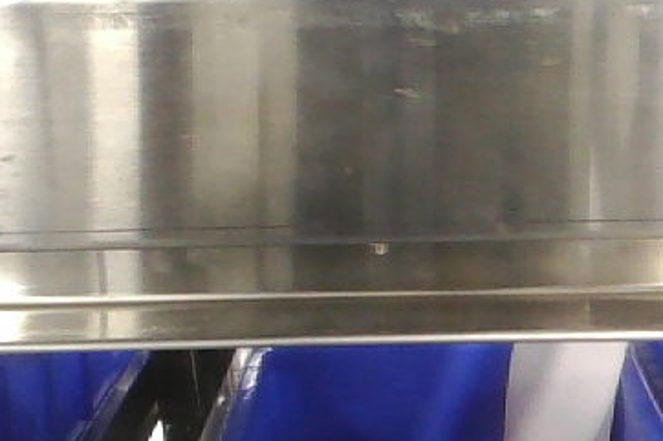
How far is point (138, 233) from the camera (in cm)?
24.4
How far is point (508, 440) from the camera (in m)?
0.870
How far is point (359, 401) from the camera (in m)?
0.869
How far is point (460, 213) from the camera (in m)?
0.245
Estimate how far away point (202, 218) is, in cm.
24.2
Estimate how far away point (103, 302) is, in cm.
28.0
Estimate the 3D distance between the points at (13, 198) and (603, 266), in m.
0.171
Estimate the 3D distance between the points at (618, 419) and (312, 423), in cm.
29.3
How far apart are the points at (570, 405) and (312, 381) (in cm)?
24.4
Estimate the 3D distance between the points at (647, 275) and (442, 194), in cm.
8.0
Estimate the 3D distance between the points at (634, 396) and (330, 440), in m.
0.298
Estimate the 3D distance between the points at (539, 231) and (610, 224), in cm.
1.9
